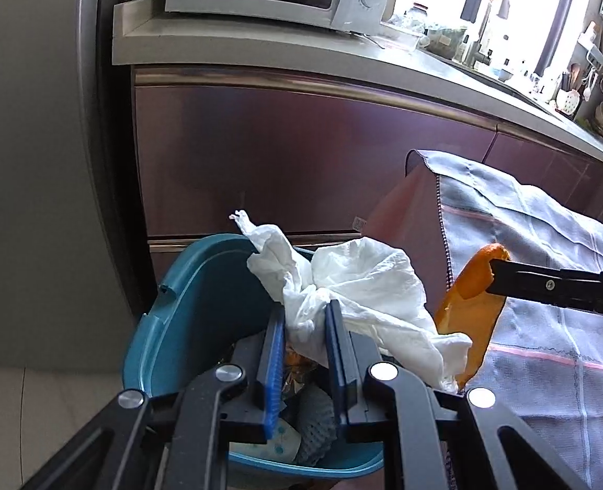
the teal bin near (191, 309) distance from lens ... 0.27 m
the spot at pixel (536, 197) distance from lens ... 0.36 m
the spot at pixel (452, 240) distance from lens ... 0.27 m
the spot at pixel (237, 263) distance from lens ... 0.30 m
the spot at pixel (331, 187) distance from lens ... 0.60 m
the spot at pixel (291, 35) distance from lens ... 0.44 m
